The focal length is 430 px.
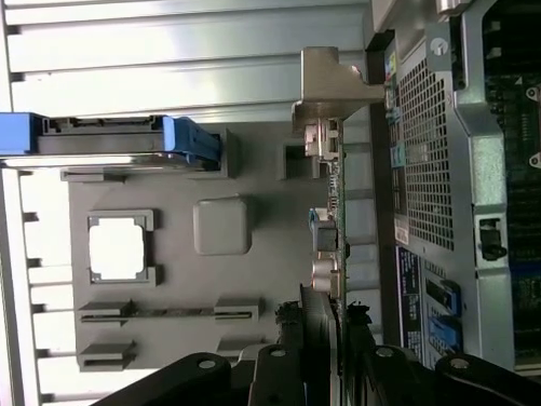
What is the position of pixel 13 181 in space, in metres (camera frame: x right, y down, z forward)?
(-0.220, -0.018, 0.378)

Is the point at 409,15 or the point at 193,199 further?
the point at 193,199

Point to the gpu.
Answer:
(328, 226)

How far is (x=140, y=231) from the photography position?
1.154ft

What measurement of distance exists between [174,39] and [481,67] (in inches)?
10.15

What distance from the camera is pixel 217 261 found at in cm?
36.6

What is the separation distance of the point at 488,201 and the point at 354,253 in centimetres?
18.0

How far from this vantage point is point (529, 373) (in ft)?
1.087

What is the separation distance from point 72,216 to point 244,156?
0.154 meters

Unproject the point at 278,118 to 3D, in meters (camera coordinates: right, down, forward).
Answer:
(0.007, -0.073, 0.364)

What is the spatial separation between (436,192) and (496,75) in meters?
0.160

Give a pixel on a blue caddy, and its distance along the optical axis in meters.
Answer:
(94, 132), 0.215 meters

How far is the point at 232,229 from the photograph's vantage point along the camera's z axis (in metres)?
0.222

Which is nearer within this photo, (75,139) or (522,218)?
(75,139)

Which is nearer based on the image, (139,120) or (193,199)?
(139,120)

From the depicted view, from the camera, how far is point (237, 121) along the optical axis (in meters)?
0.366

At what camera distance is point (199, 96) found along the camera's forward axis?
0.367m

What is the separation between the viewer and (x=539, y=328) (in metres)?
0.339

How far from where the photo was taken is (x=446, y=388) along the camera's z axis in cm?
9.6
